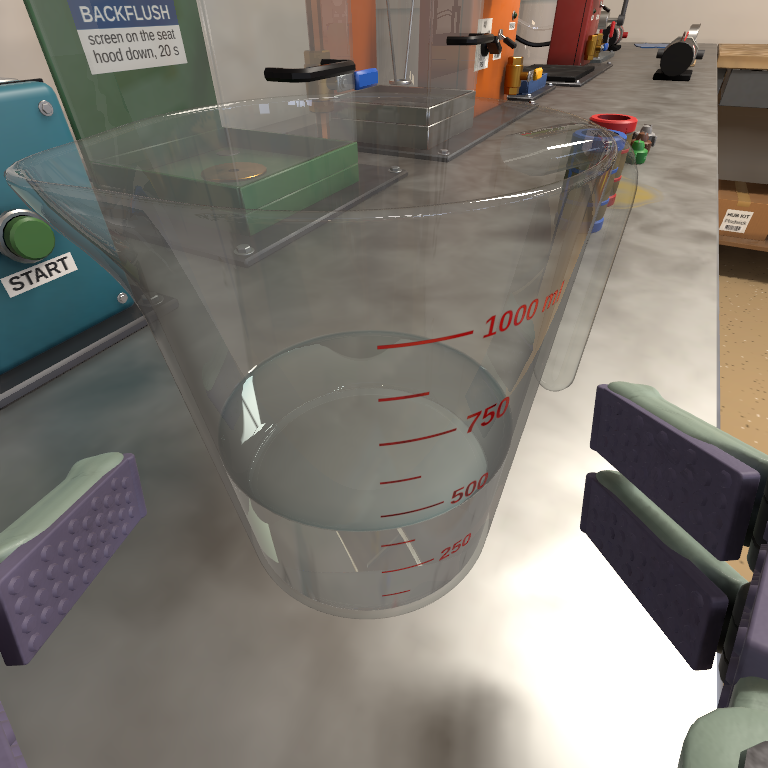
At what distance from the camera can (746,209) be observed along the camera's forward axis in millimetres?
2125

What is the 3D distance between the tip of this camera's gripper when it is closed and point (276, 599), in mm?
79

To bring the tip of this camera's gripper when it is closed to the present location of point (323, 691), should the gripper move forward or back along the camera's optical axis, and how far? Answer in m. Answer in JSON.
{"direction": "forward", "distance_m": 0.021}

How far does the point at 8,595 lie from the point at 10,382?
23.5 centimetres

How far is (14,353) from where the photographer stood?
266 mm

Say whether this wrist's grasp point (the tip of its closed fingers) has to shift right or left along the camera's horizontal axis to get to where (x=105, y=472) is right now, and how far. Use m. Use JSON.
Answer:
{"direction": "left", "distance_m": 0.062}

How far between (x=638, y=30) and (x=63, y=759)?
327.1 centimetres

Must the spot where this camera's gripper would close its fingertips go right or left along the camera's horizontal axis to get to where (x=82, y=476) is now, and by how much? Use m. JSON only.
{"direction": "left", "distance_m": 0.066}

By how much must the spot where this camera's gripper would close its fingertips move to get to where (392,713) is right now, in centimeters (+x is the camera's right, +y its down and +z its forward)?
(0.7, 7.7, 1.6)

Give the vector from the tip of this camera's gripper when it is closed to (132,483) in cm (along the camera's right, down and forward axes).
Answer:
(-6.0, 0.2, -0.7)

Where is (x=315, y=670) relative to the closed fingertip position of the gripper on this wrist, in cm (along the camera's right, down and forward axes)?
(-1.8, 7.0, 2.5)

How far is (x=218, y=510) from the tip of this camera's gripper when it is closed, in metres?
0.10

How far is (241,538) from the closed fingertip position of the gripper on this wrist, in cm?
9.2

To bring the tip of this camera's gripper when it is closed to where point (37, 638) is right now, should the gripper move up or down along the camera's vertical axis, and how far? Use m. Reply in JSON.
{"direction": "down", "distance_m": 0.022}

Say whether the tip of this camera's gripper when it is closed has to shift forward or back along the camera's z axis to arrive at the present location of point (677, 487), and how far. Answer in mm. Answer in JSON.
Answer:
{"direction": "back", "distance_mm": 34}

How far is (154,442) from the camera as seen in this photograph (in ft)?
0.77

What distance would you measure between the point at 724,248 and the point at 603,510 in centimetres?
315.9

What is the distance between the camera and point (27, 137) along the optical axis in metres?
0.24

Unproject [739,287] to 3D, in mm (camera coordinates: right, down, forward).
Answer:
(1687, -458, 2239)

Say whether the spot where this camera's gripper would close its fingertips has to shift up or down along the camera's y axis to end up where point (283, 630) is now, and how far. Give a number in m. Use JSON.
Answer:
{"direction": "down", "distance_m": 0.062}
